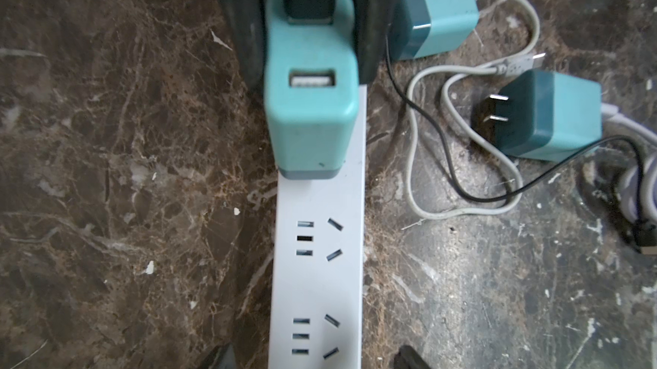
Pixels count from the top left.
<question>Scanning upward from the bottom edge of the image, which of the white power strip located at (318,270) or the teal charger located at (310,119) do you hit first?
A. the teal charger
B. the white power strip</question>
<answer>B</answer>
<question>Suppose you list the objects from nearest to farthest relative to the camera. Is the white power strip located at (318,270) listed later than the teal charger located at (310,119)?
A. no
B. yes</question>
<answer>B</answer>
